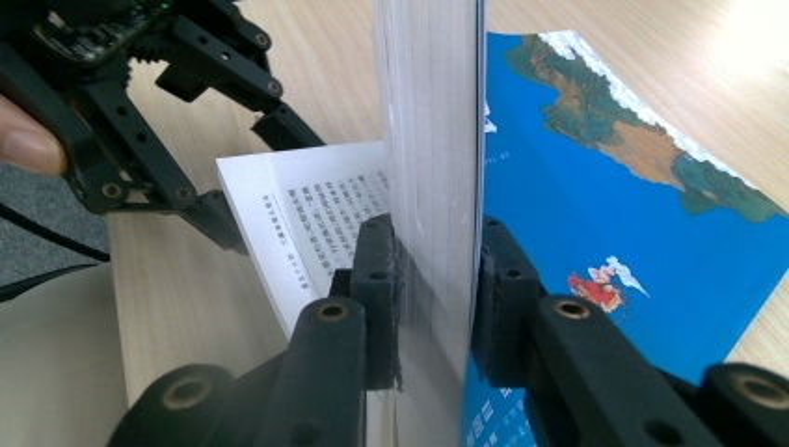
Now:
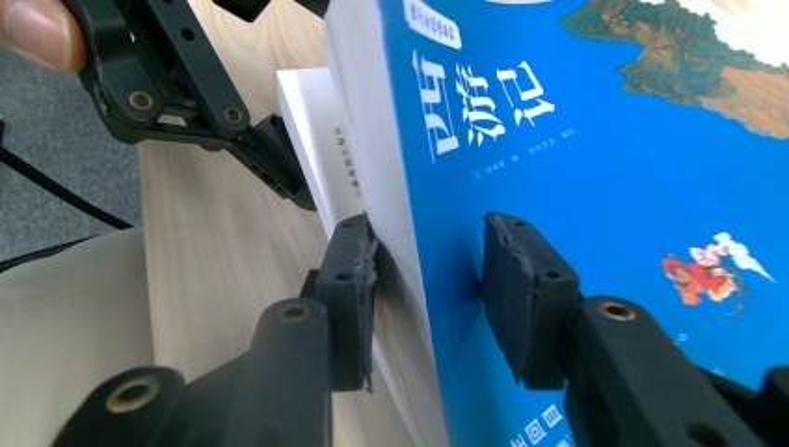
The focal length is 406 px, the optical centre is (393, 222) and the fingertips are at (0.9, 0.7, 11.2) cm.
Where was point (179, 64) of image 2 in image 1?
[137, 160]
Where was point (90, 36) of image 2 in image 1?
[69, 150]
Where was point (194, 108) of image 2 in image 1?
[151, 188]
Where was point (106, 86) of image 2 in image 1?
[84, 183]
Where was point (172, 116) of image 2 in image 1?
[134, 193]
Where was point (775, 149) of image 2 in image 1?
[651, 191]
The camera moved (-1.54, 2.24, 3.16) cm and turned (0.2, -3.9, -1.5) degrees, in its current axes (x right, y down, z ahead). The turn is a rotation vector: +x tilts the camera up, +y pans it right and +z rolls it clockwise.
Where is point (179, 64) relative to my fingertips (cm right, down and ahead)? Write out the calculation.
Same point in image 1: (137, 160)
Lens distortion: small
Corrected for the turn = (137, 160) rotated by (-0.2, 3.9, 1.5) degrees = (176, 158)
Parallax in y = 158 - 64 = 94 px
Pixels from centre = 158 - 222 = -64 px
Depth = (focal length * move down - pixels from centre * move ahead) / parallax = (406 * 2.24 - (-64) * 3.16) / 94 = (909.44 - (-202.24)) / 94 = 1111.68 / 94 = 11.8 cm
Right of the camera = (x - centre x) * depth / focal length = (179 - 393) * 11.8 / 406 = -6.2 cm
Down from the camera = (y - centre y) * depth / focal length = (64 - 222) * 11.8 / 406 = -4.6 cm
From the fingertips = (right, down, depth) - fingertips = (-6.2, -4.6, 11.8) - (0.9, 0.7, 11.2) = (-7.1, -5.3, 0.6) cm
Between the fingers? no
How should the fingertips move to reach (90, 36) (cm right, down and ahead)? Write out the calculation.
Same point in image 1: (69, 150)
Lens distortion: small
Corrected for the turn = (69, 150) rotated by (-0.2, 3.9, 1.5) degrees = (114, 147)
Parallax in y = 147 - 36 = 111 px
Pixels from centre = 147 - 222 = -75 px
Depth = (focal length * move down - pixels from centre * move ahead) / parallax = (406 * 2.24 - (-75) * 3.16) / 111 = (909.44 - (-237)) / 111 = 1146.44 / 111 = 10.3 cm
Right of the camera = (x - centre x) * depth / focal length = (90 - 393) * 10.3 / 406 = -7.7 cm
Down from the camera = (y - centre y) * depth / focal length = (36 - 222) * 10.3 / 406 = -4.7 cm
From the fingertips = (right, down, depth) - fingertips = (-7.7, -4.7, 10.3) - (0.9, 0.7, 11.2) = (-8.6, -5.4, -0.9) cm
Between the fingers? no
